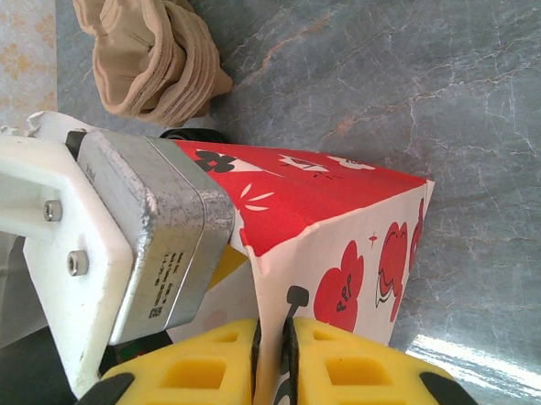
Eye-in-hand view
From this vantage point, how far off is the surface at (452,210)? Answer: 28.4 cm.
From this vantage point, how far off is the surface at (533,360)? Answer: 26.3 cm.
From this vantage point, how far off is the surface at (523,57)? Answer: 24.9 cm.
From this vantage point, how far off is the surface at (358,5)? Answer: 31.1 cm.
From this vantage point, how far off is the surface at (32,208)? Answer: 9.7 cm.
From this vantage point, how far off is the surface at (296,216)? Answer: 10.0 cm.
